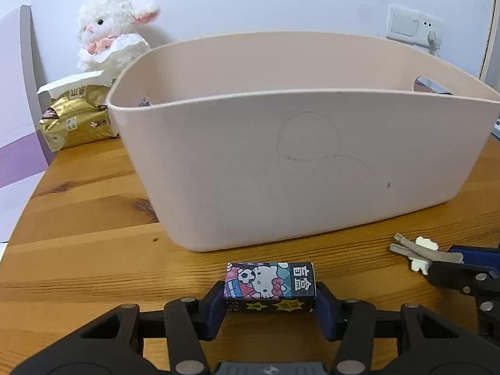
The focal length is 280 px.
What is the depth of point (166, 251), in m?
0.200
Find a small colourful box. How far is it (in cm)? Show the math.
Location: (255, 286)
Edges: (224, 287), (315, 287)
Apparent size = 315 - 224 = 91 px
Physical size: about 4.8 cm
Depth = focal length * physical size / apparent size = 280 * 4.8 / 91 = 14.8 cm
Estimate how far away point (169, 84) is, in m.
0.248
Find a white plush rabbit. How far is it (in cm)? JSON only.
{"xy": [110, 19], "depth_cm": 29.5}
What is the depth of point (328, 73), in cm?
29.3
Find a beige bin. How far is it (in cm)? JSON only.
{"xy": [261, 137], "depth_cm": 11.8}
